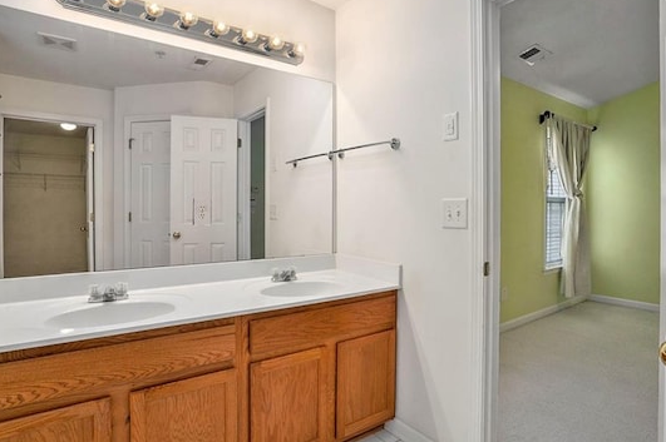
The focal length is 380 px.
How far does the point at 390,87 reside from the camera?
1.95m

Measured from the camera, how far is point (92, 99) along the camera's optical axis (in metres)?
1.71

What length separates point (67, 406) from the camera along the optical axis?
1180 millimetres

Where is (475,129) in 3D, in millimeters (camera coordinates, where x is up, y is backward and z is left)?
(378, -1543, -588)

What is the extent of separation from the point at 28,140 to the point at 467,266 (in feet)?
6.26

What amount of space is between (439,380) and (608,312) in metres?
3.62

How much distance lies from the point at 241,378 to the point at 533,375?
2.15 m

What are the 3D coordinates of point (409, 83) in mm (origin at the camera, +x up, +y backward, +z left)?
(683, -1844, -377)

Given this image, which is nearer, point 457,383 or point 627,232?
point 457,383

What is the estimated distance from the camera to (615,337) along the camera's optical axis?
3432 millimetres

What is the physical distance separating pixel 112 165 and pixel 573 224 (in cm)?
456

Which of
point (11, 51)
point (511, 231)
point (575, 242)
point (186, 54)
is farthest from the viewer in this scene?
point (575, 242)

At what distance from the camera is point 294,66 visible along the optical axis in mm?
2181

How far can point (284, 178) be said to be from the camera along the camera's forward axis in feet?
7.41

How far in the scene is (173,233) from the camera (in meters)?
1.89

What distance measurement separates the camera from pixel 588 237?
454 centimetres

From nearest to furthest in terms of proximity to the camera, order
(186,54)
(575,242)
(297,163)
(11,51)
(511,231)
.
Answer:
1. (11,51)
2. (186,54)
3. (297,163)
4. (511,231)
5. (575,242)

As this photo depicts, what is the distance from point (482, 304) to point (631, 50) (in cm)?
321

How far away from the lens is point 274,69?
2111mm

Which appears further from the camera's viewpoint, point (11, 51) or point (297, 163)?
point (297, 163)

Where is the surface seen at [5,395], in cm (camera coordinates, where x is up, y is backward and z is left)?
(-49, -110, 93)

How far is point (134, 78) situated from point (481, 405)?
6.94 ft
